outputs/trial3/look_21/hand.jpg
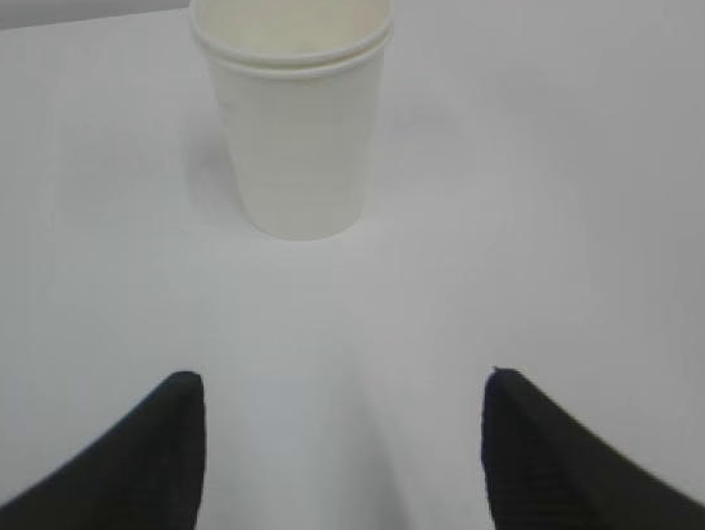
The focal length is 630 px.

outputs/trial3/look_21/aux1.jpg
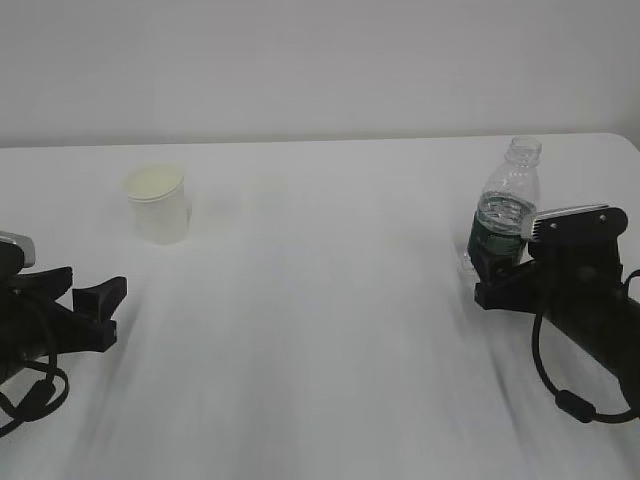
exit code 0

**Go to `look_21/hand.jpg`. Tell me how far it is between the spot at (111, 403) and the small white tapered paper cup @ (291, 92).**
About 11.4 cm, straight-line.

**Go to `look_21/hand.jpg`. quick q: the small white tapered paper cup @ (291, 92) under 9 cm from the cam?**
no

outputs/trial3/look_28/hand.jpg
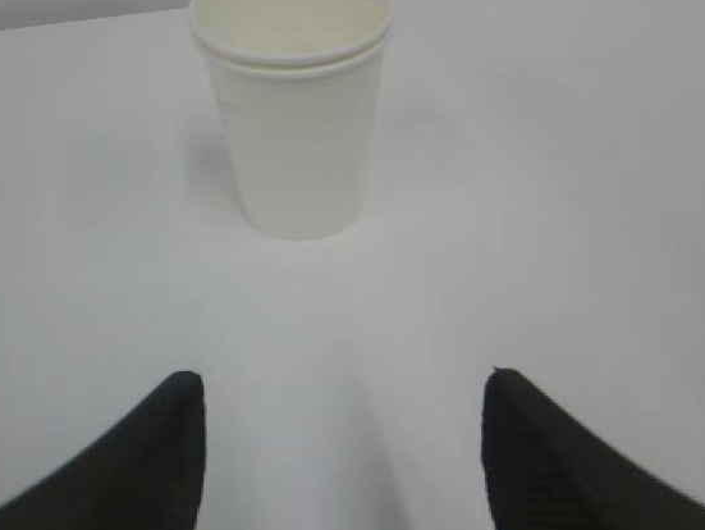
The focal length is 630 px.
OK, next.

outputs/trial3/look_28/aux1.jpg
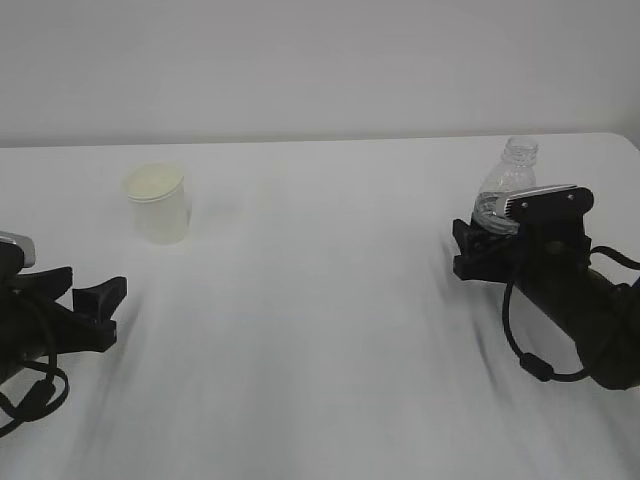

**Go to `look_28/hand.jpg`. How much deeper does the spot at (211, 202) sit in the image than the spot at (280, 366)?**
Looks like 6.0 cm.

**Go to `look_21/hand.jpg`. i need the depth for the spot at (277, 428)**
Looks like 19.4 cm.

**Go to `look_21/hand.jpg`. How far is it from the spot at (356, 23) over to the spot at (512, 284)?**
Approximately 11.4 cm.

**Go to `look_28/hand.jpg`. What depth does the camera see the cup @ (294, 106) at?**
About 20.3 cm.

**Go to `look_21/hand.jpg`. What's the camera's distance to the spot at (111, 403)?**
Close to 19.9 cm.

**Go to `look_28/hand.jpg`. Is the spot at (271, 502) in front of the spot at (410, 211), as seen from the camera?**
yes

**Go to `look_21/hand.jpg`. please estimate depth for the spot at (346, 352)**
The spot at (346, 352) sits about 21.5 cm away.

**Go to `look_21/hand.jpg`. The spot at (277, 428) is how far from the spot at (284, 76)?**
About 10.8 cm, straight-line.

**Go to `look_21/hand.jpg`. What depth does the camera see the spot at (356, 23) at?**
23.6 cm, roughly.

